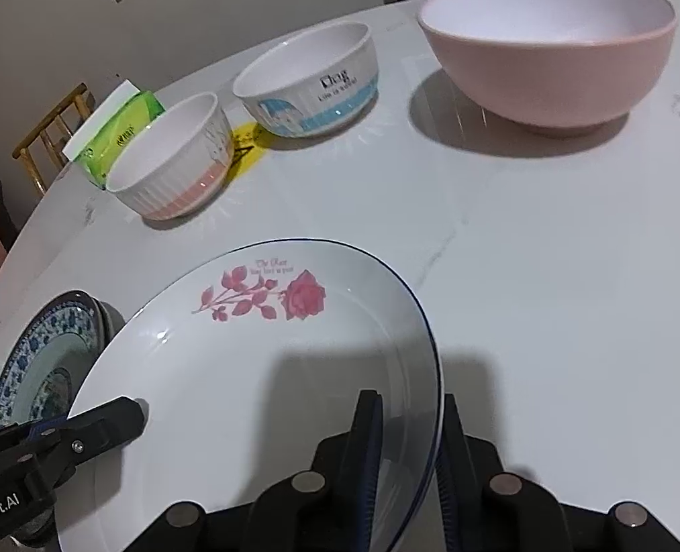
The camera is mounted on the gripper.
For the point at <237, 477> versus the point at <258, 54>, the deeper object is the point at <258, 54>.
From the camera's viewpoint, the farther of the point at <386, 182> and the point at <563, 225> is the point at <386, 182>.
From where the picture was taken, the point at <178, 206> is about thirty centimetres away.
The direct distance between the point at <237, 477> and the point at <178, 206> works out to twenty-one centimetres.
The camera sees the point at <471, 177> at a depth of twenty-two centimetres.
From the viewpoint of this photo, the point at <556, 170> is twenty centimetres away.
